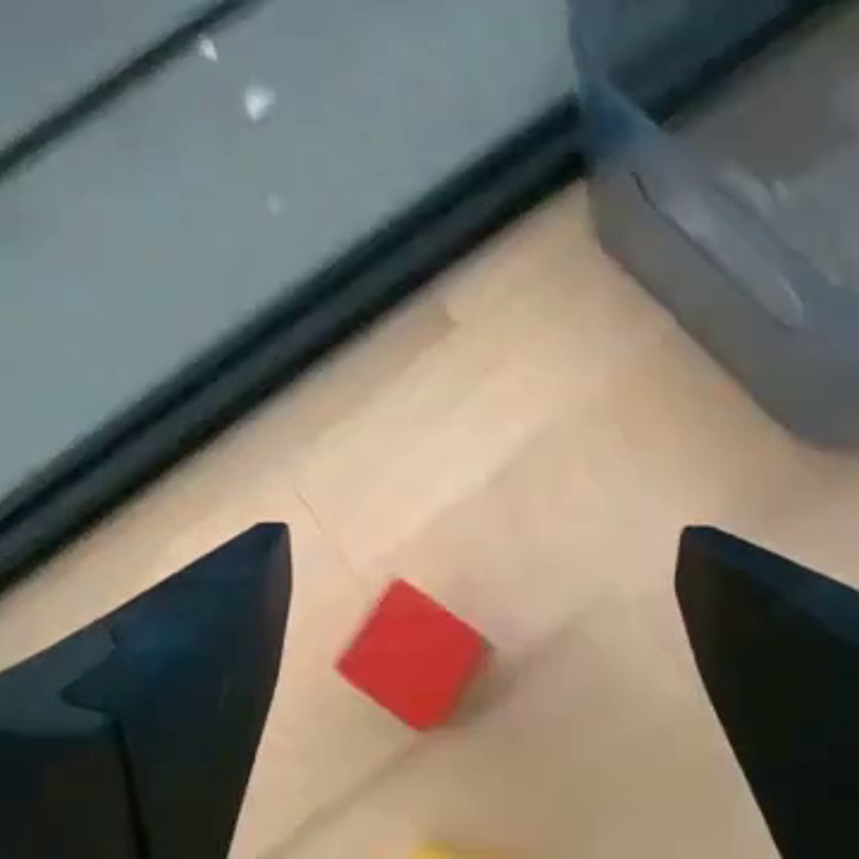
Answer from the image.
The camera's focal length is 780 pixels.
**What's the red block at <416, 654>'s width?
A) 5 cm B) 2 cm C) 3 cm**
C)

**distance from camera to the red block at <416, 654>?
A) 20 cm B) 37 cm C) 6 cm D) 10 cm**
A)

